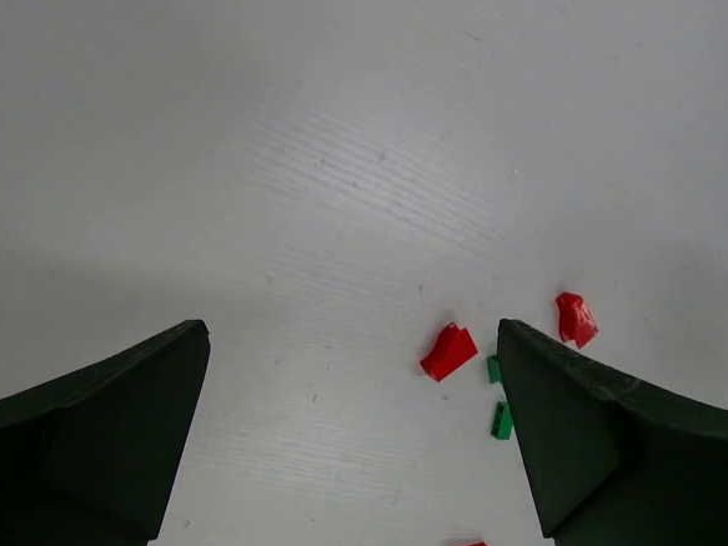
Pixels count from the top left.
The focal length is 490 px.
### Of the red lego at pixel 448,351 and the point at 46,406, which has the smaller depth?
The point at 46,406

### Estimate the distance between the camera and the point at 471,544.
33.3 cm

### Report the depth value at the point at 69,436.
8.3 cm

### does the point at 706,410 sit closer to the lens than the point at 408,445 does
Yes

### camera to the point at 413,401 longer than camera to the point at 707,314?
No

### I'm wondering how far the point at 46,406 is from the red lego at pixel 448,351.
23.1 cm

